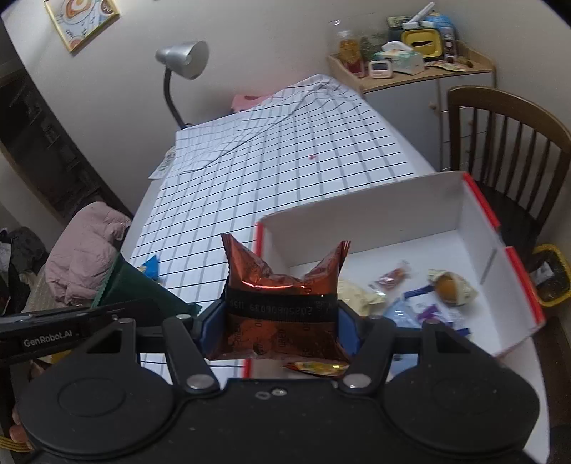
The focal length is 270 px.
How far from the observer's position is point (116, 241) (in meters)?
1.104

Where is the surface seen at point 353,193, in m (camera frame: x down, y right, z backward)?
(-0.061, 0.088, -0.312)

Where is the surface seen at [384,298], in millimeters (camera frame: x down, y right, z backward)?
(69, 130, -311)

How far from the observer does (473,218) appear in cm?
26.7

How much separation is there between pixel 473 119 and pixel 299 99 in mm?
584

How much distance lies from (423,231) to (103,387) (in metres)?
0.394

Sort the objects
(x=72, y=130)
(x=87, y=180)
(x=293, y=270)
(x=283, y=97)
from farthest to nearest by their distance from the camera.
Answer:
(x=87, y=180), (x=72, y=130), (x=283, y=97), (x=293, y=270)

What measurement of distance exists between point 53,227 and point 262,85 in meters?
2.038

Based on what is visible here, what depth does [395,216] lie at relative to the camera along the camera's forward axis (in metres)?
0.332

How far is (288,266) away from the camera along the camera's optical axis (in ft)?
1.355

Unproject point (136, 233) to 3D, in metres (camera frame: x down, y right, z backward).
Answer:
(-0.029, -0.417, -0.688)

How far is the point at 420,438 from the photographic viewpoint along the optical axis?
0.035m

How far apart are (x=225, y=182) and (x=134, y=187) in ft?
2.949

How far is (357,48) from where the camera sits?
70.2cm

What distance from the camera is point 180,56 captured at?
0.627 m

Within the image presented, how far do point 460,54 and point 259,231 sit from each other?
1111 mm

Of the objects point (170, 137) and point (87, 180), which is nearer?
point (170, 137)

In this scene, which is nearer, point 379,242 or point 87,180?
point 379,242

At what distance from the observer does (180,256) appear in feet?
1.778

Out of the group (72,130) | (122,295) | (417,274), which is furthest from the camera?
(72,130)

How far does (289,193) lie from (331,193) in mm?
91

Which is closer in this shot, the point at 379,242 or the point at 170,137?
the point at 379,242

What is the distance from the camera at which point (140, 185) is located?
1.266 metres
